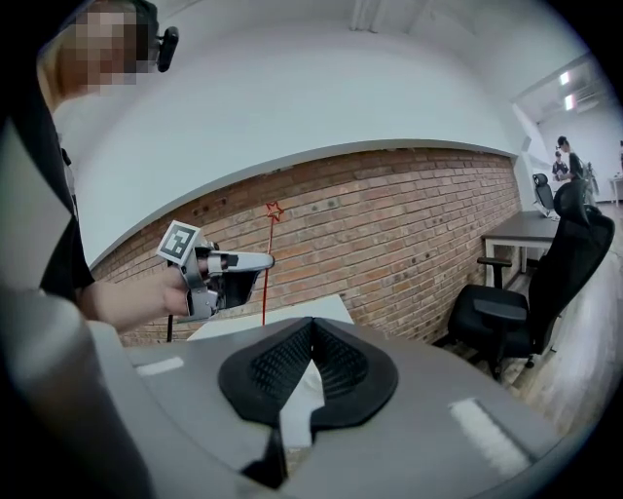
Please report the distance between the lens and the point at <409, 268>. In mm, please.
That's 745 mm.
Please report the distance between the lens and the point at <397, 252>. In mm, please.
That's 735 mm.
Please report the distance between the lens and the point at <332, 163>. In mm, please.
That's 692 mm.
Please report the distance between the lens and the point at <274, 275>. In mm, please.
That's 714 mm.
